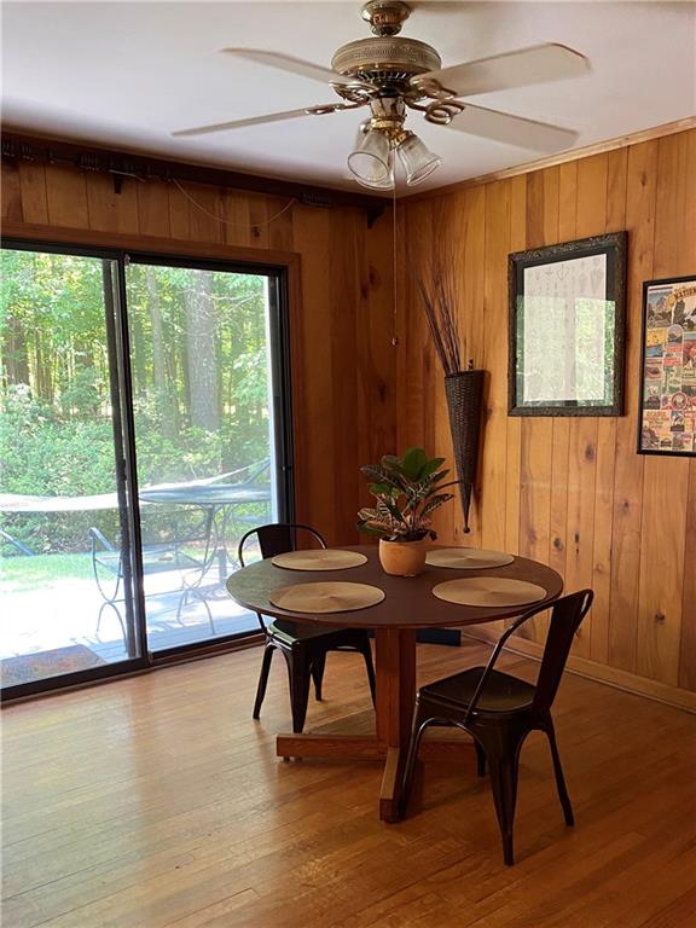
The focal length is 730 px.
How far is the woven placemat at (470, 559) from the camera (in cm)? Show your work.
Edge pixels: (426, 558), (514, 558)
Physical size ≈ 34.8 cm
Apparent size = 514 - 426 = 88 px
Depth = focal length * physical size / apparent size = 730 * 34.8 / 88 = 288.7 cm
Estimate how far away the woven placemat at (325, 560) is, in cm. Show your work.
Edge pixels: (272, 563), (367, 557)
Physical size ≈ 37.9 cm
Apparent size = sqrt((367 - 272)^2 + (563 - 557)^2) = 95 px
Depth = focal length * physical size / apparent size = 730 * 37.9 / 95 = 291.2 cm
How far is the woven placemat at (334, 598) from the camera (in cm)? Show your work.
Edge pixels: (271, 598), (384, 598)
Physical size ≈ 37.1 cm
Apparent size = 384 - 271 = 113 px
Depth = focal length * physical size / apparent size = 730 * 37.1 / 113 = 239.7 cm
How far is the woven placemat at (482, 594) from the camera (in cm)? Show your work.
Edge pixels: (432, 592), (546, 592)
Physical size ≈ 37.5 cm
Apparent size = 546 - 432 = 114 px
Depth = focal length * physical size / apparent size = 730 * 37.5 / 114 = 240.1 cm
